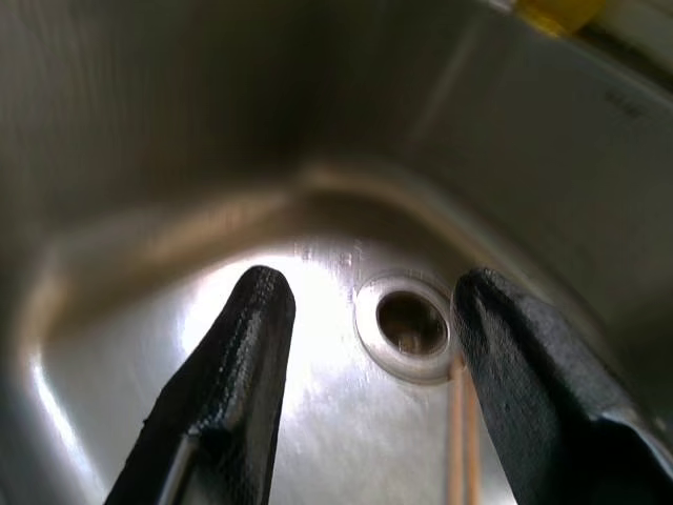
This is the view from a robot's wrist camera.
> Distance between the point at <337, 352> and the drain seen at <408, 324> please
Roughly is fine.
approx. 7 centimeters
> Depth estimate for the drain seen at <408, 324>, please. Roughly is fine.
approx. 37 centimeters
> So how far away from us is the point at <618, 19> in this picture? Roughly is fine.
approx. 33 centimeters
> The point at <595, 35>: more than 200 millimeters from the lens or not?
yes
